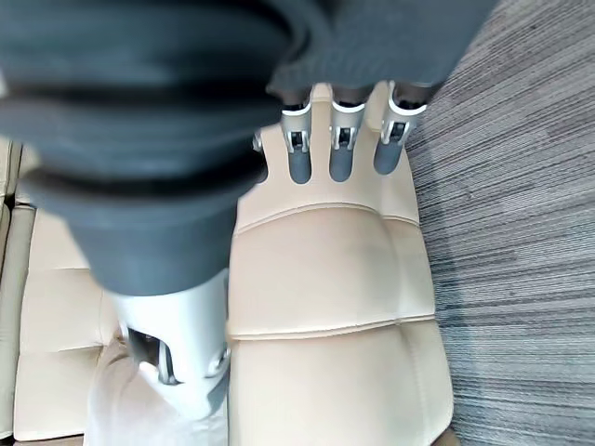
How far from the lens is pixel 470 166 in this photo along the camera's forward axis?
2.128 feet

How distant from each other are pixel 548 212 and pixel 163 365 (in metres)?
0.71

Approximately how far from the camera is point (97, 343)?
32.05 inches

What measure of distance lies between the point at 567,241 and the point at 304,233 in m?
0.48

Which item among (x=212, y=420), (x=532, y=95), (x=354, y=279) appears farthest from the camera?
(x=532, y=95)

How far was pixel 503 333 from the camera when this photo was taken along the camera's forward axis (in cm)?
58.4

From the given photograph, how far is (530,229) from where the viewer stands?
1.865 ft

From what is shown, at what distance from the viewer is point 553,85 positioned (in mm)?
555

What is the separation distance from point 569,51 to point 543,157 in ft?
0.66

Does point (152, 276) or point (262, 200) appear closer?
point (152, 276)

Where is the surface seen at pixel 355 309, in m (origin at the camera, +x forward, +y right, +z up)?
(0.425, 0.102, -0.103)

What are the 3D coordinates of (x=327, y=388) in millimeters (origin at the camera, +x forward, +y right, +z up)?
(411, 59, -209)

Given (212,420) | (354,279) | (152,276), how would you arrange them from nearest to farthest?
(152,276) → (354,279) → (212,420)

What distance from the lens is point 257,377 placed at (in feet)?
1.62

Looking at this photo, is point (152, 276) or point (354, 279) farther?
point (354, 279)

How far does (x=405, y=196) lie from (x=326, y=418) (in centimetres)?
43.1

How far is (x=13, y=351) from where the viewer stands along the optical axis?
2.638 feet

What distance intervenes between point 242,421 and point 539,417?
0.54m

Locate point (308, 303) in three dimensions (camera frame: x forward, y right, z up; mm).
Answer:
(443, 35, -98)

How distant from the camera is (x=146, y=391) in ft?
1.76

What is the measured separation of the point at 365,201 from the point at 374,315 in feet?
0.60

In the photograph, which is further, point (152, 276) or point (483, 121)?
point (483, 121)

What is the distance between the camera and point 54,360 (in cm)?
79.5
